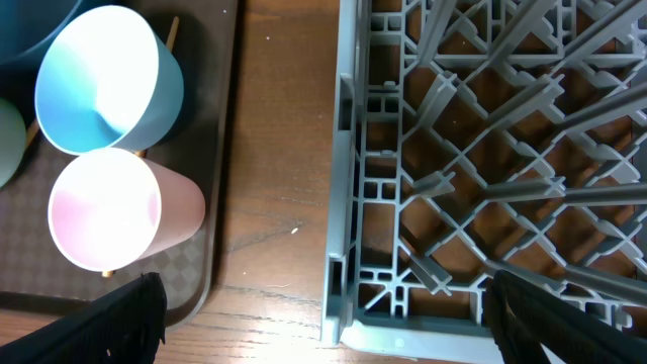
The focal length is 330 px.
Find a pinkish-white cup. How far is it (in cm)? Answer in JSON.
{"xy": [126, 210], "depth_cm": 25.3}
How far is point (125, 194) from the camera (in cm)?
24.8
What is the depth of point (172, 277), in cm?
27.8
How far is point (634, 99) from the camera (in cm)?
17.6
